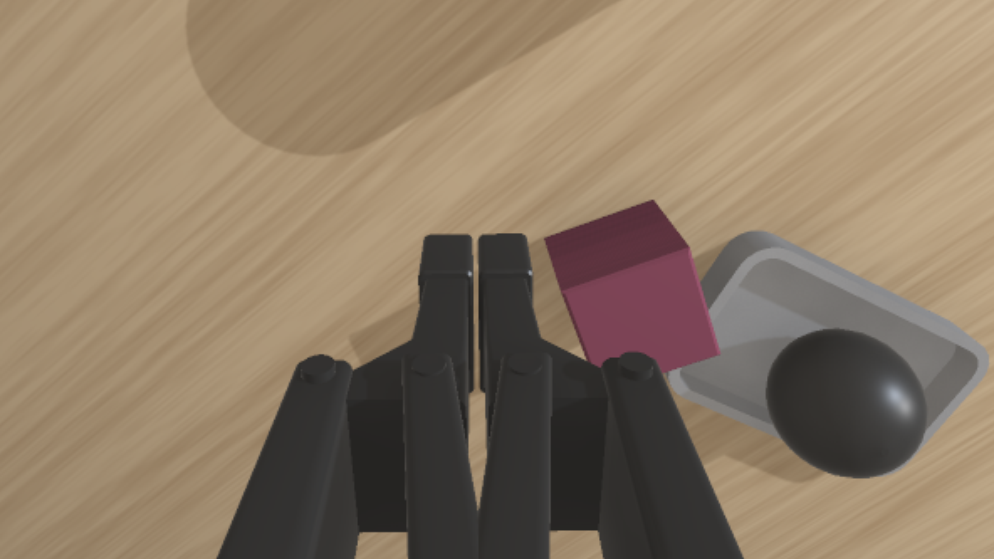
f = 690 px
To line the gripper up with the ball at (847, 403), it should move 136 millimetres to the right and 95 millimetres down.
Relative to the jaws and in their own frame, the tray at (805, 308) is 141 millimetres to the right, 86 millimetres down and 131 millimetres forward.
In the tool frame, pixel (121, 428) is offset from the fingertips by 156 millimetres to the left, 142 millimetres down and 122 millimetres forward.
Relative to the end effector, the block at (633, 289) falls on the right.
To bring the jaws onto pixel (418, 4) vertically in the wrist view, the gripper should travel 40 millimetres up.
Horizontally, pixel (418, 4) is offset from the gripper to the left.
